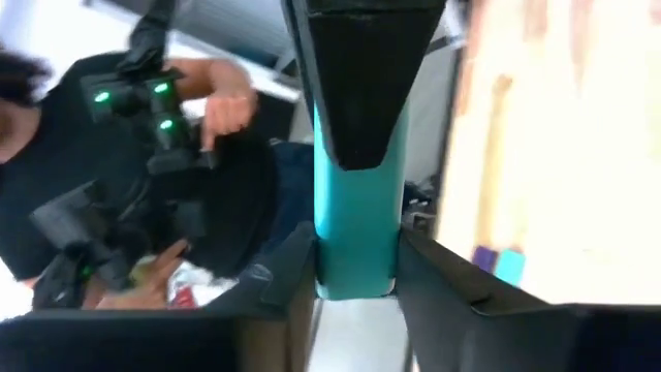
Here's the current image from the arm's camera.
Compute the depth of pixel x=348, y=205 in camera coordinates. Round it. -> about 9 centimeters
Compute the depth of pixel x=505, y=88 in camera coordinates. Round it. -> about 48 centimeters
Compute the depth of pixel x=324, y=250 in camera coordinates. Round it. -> about 10 centimeters
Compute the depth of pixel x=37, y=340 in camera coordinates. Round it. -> about 3 centimeters
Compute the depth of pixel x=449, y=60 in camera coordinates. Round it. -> about 60 centimeters
